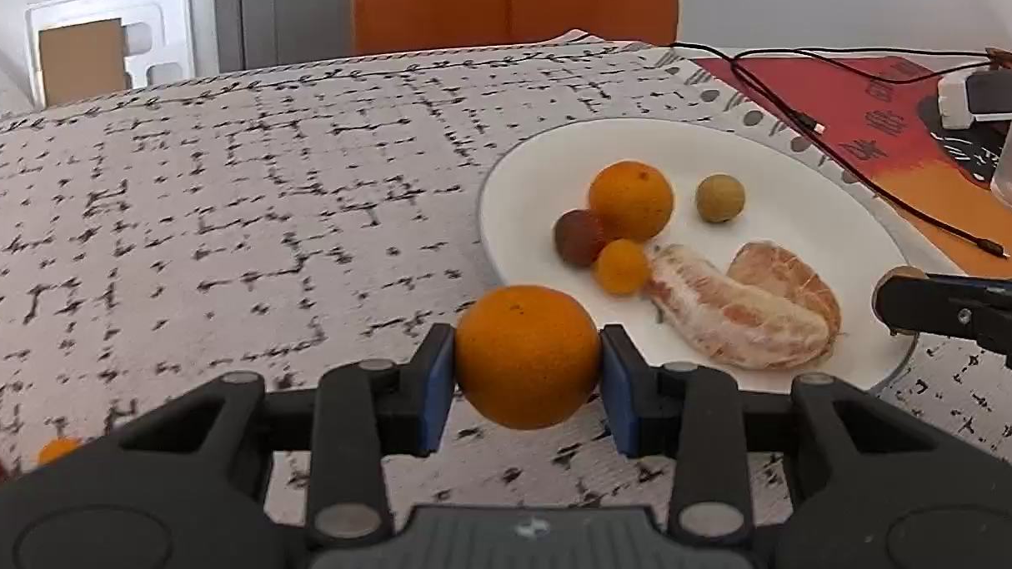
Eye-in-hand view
### To bring the camera into contact with one of the small orange at (631, 197) or the large orange at (525, 348), which needs more travel?
the small orange

### Want the white plate at (798, 209) farther from the image centre? Push it from which side, right or left?
left

